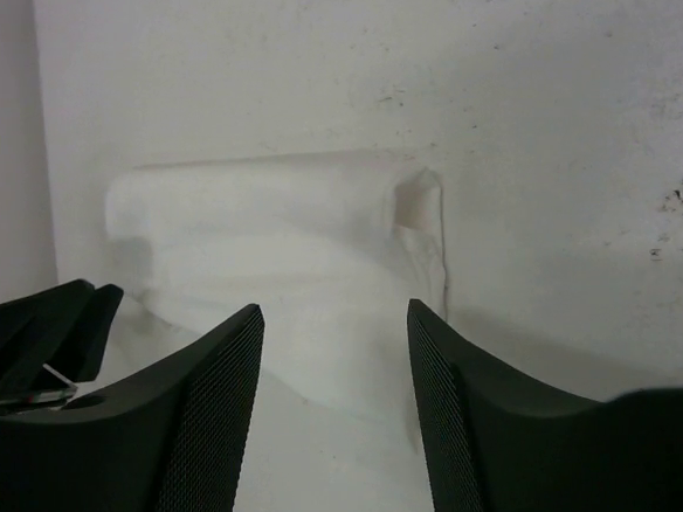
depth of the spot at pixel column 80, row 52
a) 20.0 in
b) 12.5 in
a
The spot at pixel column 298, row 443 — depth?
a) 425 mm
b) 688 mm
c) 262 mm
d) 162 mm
c
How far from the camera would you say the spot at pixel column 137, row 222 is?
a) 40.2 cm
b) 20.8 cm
a
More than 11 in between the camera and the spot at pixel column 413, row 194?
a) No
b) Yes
a
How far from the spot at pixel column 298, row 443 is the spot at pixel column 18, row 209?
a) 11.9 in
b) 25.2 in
b
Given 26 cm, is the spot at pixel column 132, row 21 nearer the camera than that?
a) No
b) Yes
a
